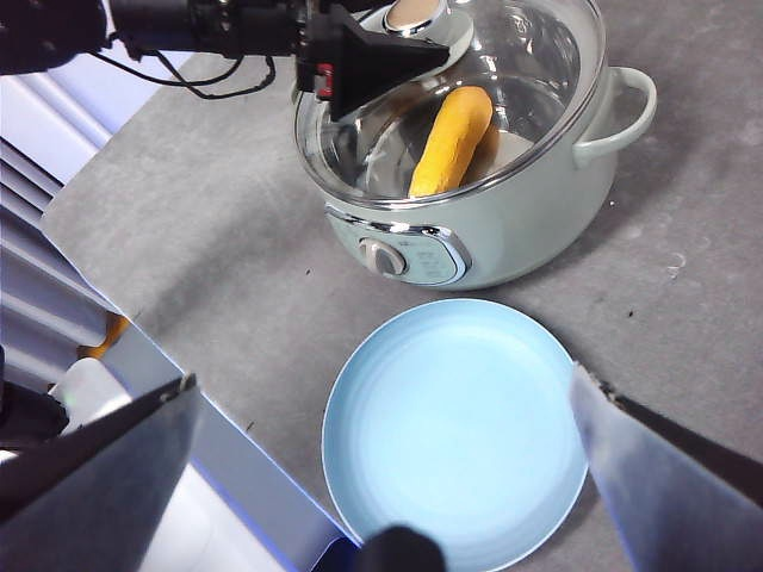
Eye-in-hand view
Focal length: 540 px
Is the steamer @ (501, 227) less than 180 millimetres from where the fingers end? (yes/no)
no
Is moving up or moving down in the wrist cam view what aims the gripper at the plate @ (456, 431)?
down
Which way must you shift to be aligned with the plate @ (456, 431): left or right?
right
how far do I still have to push forward to be even with the plate @ (456, 431)
Say it as you would aloud.
two hundred twenty-one millimetres
Must the end effector translate rightward to align with the corn @ (451, 141)? (yes/no)
yes
From the wrist camera's point of view, how high or low is the corn @ (451, 141) relative to the gripper's aim? Say it as you would aloud.
twenty-three millimetres up
